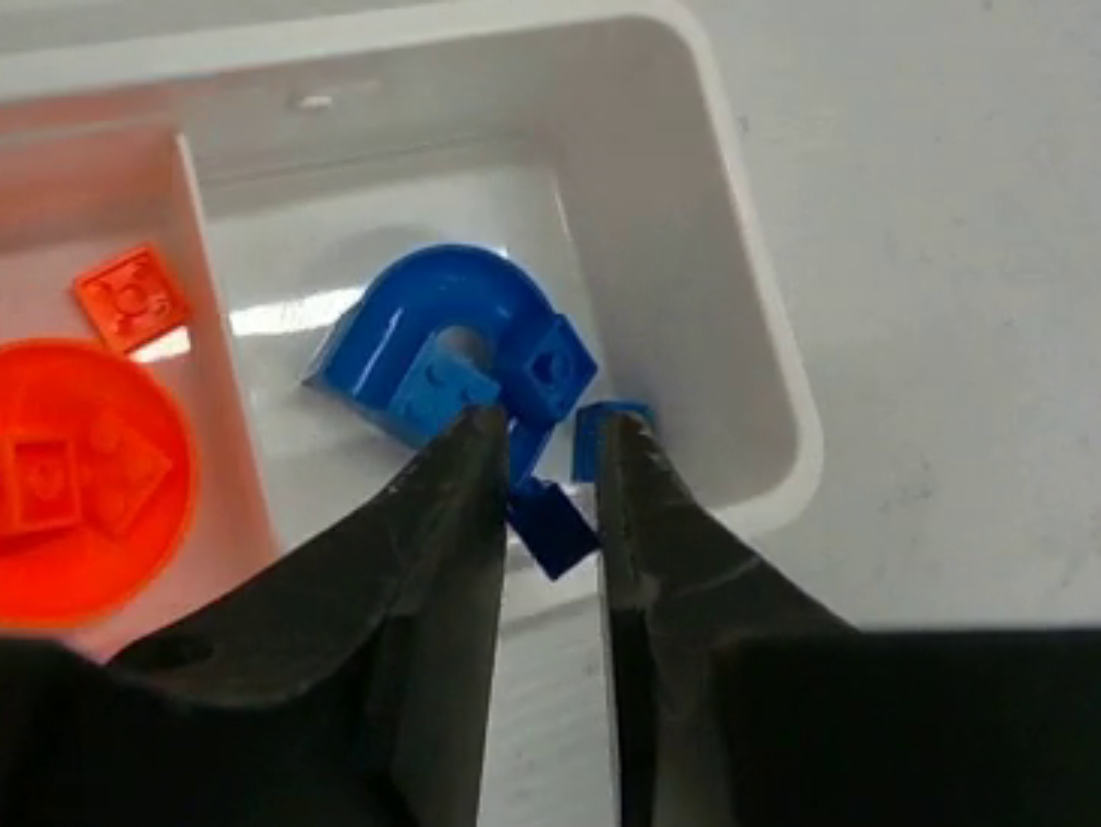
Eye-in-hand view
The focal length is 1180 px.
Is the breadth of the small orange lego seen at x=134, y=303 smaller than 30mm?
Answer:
Yes.
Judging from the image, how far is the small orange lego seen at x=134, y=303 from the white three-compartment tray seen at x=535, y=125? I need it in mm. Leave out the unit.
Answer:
86
